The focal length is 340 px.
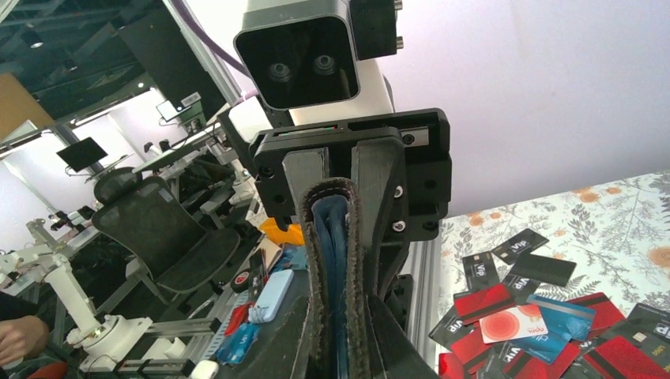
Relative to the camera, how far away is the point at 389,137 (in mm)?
153

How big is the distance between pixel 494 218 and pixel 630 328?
30.9 cm

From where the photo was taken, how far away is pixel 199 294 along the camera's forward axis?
1975 mm

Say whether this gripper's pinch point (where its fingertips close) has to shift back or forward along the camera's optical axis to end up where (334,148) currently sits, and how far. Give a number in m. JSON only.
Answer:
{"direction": "forward", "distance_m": 0.064}

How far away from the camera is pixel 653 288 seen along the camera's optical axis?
1.465 ft

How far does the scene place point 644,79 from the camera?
1.849 feet

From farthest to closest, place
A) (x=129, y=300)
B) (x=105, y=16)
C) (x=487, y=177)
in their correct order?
(x=105, y=16) → (x=129, y=300) → (x=487, y=177)

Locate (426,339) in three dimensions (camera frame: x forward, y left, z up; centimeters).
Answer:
(54.6, -14.5, -23.7)

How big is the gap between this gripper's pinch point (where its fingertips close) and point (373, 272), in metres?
0.03

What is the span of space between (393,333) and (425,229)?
0.12 metres

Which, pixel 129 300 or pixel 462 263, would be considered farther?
pixel 129 300

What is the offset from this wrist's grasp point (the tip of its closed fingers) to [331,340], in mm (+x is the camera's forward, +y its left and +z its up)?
(-27, 3, 4)

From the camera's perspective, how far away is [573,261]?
1.752 ft

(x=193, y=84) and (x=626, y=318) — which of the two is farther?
(x=193, y=84)

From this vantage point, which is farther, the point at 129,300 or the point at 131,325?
the point at 129,300

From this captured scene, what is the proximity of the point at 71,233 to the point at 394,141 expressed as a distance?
371.5 cm

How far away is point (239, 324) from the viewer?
779 mm

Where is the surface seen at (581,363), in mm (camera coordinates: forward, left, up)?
(413, -301, -211)

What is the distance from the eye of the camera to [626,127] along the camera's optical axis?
1.998ft

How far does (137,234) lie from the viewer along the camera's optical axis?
2.14m

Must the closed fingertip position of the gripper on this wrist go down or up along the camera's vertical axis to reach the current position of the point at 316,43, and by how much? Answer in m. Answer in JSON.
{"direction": "up", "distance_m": 0.088}

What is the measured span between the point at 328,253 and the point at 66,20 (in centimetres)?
525.7

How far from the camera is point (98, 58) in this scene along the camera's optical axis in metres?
4.02

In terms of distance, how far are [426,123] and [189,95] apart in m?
0.91

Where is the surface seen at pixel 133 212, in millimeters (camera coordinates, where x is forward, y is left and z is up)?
(2166, 1308, -130)

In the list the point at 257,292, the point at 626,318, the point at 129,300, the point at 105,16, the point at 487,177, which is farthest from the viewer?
the point at 105,16

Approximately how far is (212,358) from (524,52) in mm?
852
